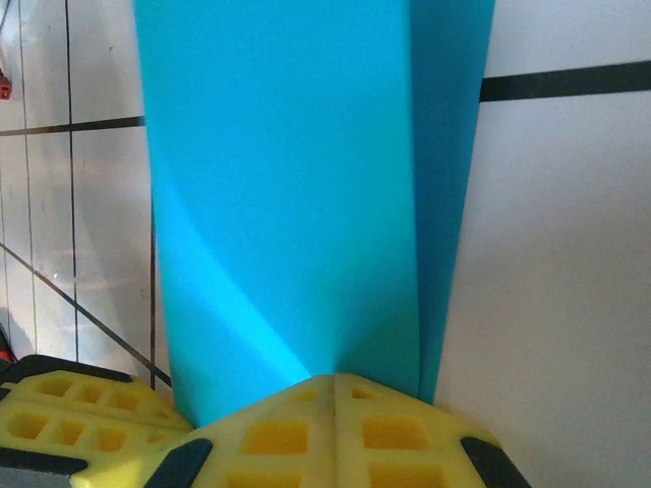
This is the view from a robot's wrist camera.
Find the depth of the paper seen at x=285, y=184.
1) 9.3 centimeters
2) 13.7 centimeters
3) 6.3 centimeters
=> 1
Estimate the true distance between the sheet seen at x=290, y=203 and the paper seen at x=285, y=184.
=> 0.5 centimeters
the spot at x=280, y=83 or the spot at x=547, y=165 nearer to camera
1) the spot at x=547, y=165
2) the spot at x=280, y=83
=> 1
